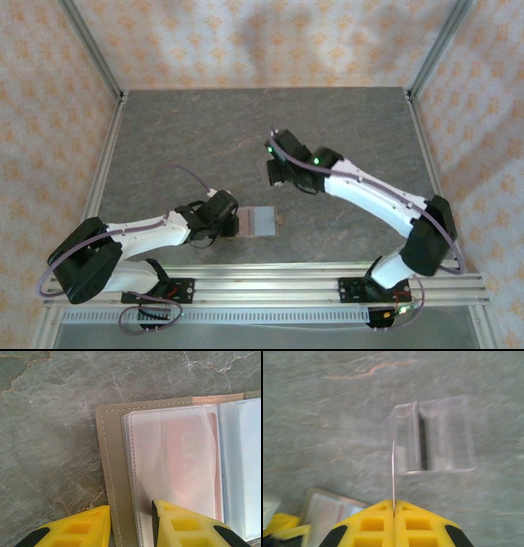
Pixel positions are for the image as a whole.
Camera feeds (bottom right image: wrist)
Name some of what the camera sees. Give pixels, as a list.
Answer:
- clear stand [444, 436]
- card [393, 474]

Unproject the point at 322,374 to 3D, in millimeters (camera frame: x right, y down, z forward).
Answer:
(-149, -149, 323)

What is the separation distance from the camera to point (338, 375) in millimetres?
318

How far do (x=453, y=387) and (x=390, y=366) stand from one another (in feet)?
0.418

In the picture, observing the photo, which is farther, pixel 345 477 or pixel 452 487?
pixel 345 477

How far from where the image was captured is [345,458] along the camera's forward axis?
284mm

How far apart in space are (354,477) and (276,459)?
15.6cm

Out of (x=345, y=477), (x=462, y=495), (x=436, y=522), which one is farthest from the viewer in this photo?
(x=345, y=477)

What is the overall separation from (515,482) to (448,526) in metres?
0.253

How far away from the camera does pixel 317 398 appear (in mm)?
313

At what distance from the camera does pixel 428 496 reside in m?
0.258

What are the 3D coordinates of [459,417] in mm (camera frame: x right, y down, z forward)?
(113, -53, 278)

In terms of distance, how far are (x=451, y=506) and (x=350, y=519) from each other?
22.1 centimetres

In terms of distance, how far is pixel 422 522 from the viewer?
7.2 centimetres

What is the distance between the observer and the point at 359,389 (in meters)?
0.308

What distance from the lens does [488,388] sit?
283mm

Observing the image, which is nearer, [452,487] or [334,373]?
[452,487]

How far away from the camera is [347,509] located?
0.263 meters
